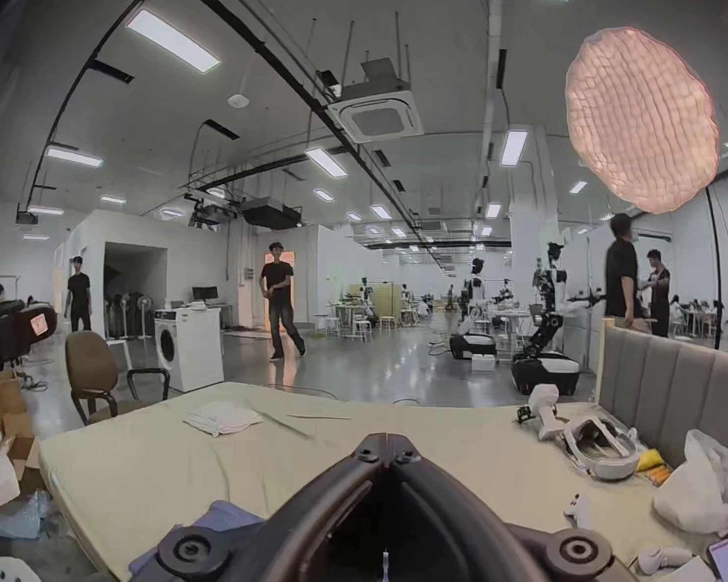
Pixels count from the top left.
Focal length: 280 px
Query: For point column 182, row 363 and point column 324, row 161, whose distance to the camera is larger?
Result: point column 324, row 161
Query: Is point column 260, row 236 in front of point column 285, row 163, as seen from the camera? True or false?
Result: False
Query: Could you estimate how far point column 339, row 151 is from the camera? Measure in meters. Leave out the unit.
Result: 4.85
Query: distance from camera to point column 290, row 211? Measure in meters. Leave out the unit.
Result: 7.45
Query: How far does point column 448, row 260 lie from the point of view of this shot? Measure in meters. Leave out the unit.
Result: 7.90
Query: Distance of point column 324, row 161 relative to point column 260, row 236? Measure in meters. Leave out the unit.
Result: 4.30
